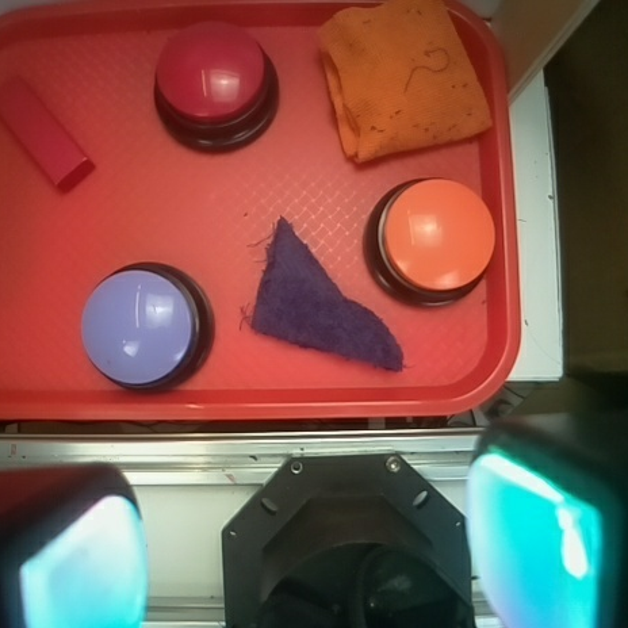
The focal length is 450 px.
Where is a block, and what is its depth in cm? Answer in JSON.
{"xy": [41, 131], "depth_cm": 29.4}
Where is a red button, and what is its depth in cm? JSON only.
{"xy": [217, 81], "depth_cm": 27.3}
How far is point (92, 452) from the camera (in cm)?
28.9
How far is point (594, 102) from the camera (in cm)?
30.4
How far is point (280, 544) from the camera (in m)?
0.243
